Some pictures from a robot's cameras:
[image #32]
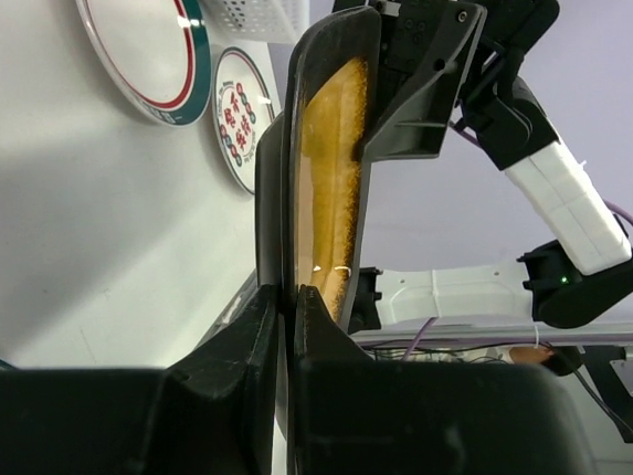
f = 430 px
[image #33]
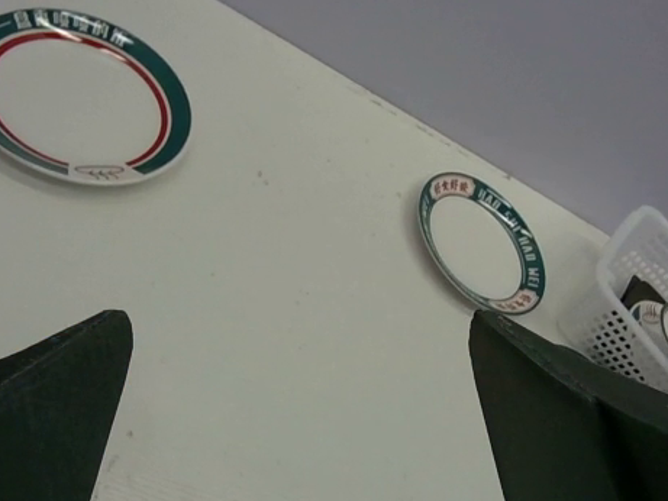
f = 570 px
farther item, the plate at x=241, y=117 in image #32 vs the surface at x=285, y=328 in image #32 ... plate at x=241, y=117 in image #32
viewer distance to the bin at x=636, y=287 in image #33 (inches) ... 30.8
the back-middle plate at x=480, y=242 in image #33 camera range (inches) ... 27.7
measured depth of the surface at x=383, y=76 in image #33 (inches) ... 29.0
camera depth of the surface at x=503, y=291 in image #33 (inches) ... 26.6
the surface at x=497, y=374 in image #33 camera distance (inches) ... 5.1
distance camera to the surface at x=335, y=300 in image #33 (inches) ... 21.4
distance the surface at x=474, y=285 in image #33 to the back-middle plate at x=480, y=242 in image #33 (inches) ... 2.8
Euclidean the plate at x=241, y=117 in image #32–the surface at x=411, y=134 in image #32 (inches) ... 14.2
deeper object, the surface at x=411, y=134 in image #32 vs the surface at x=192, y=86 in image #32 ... surface at x=192, y=86 in image #32
